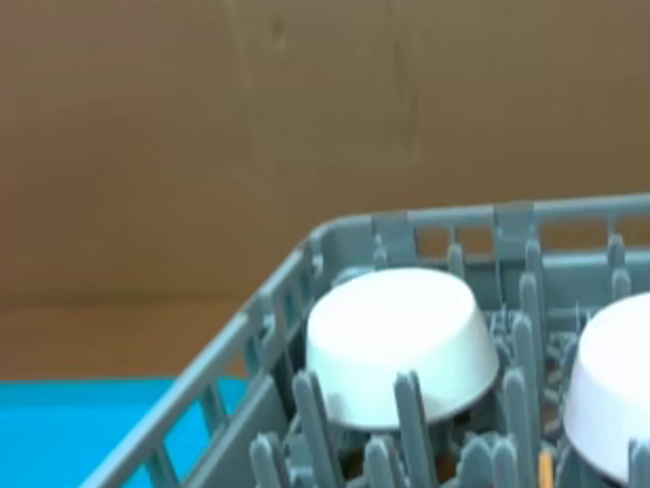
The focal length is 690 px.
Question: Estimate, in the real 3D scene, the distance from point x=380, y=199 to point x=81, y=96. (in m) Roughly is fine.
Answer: Approx. 0.30 m.

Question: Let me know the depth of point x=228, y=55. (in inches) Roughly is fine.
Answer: Approx. 25 in.

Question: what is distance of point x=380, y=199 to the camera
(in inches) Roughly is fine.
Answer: Approx. 25 in.

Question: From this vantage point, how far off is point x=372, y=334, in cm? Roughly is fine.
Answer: Approx. 37 cm.

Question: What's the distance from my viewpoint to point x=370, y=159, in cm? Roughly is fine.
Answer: Approx. 62 cm.

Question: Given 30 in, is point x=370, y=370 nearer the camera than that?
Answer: Yes.

